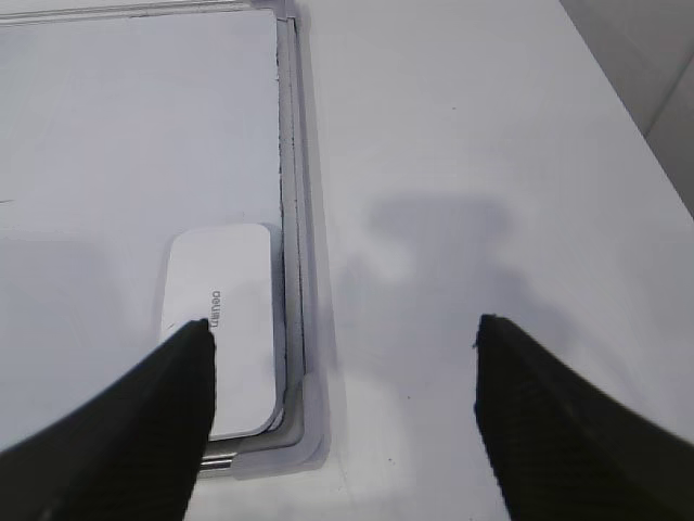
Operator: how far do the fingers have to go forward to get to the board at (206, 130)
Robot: 0.34 m
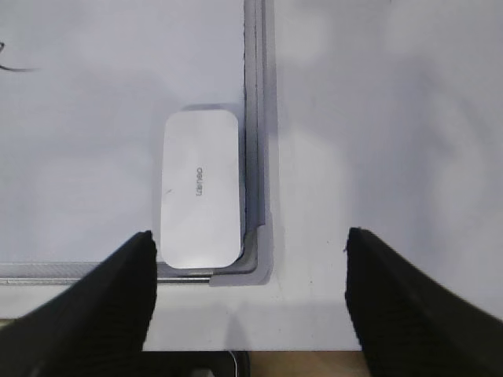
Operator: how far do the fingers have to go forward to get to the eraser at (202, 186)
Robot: 0.17 m
